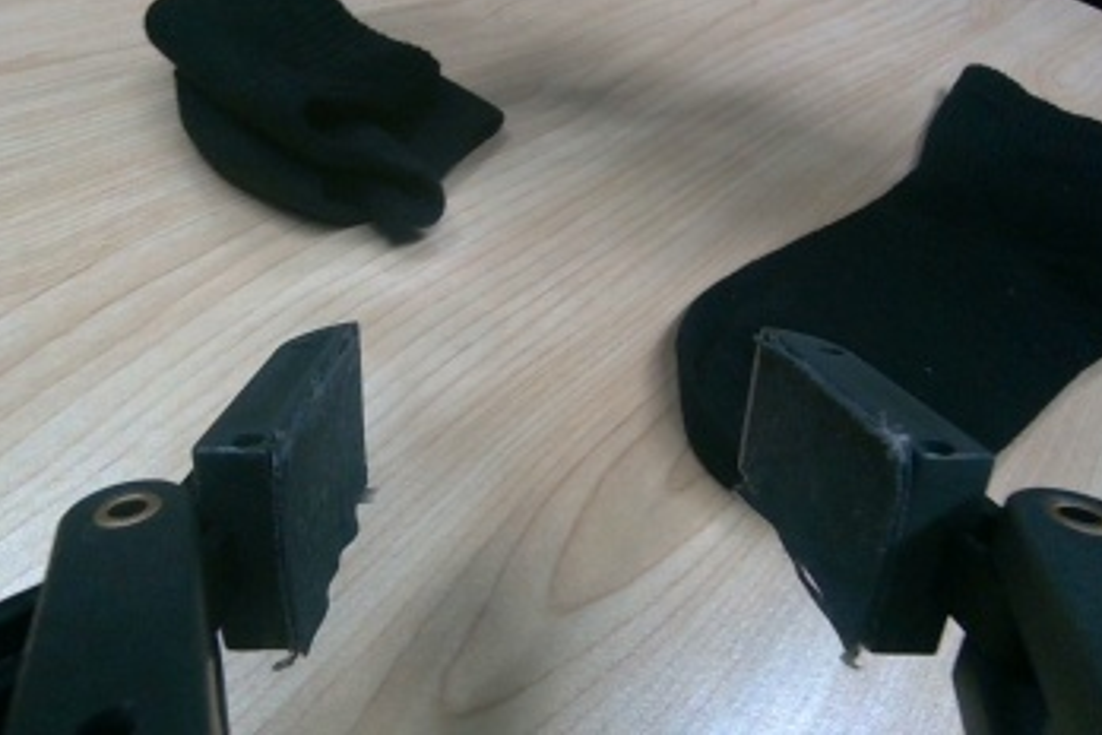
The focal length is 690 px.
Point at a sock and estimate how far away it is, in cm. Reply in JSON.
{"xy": [976, 283], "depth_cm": 21.1}
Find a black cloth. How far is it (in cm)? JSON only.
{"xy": [327, 118], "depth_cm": 17.4}
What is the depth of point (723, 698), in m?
0.13
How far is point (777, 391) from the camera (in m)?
0.09
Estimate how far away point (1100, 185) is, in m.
0.26
